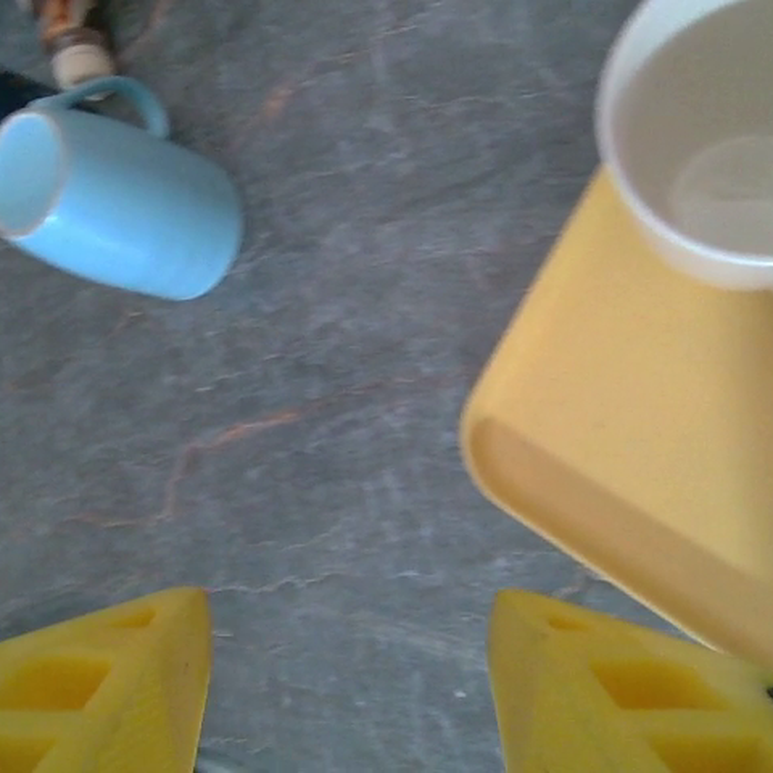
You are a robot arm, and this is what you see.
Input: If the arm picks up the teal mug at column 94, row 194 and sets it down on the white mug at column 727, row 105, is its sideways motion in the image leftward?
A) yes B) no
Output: B) no
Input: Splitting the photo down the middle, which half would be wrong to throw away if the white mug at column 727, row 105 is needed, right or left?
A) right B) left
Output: A) right
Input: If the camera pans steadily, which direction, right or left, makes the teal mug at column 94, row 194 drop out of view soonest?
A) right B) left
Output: A) right
